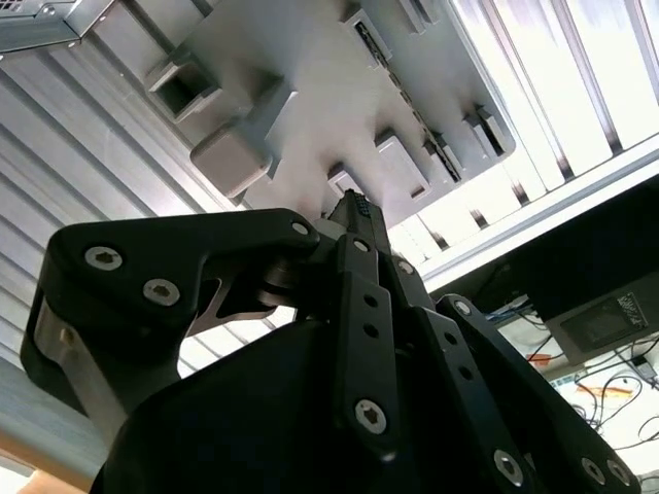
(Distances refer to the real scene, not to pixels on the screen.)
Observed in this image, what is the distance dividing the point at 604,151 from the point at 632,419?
5.229 feet

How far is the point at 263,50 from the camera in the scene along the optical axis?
292mm

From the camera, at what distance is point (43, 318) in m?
0.080

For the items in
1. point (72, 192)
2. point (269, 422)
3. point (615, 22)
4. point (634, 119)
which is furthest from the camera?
point (72, 192)

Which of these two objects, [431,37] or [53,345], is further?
[431,37]

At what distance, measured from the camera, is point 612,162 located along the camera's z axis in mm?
332

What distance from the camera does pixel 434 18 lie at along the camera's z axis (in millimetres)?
256

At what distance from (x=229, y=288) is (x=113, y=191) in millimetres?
312

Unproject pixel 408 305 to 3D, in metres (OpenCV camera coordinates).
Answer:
(0.021, 0.016, 0.109)

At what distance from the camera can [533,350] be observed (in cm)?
134.2

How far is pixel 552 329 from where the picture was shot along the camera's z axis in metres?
1.039

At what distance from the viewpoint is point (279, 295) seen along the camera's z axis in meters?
0.114

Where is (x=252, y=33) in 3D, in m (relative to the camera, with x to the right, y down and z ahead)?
(-0.053, -0.149, 0.286)

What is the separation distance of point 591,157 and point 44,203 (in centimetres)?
47.7

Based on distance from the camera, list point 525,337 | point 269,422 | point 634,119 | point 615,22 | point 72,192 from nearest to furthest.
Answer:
point 269,422
point 615,22
point 634,119
point 72,192
point 525,337

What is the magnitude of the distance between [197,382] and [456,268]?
1.173 ft

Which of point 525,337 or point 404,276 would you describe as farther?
point 525,337

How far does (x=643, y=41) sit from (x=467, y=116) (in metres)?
0.126

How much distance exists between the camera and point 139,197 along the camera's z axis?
1.190 ft

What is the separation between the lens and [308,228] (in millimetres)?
119

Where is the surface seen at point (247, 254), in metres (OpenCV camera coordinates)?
(-0.020, 0.003, 0.101)

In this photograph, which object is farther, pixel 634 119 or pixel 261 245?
pixel 634 119
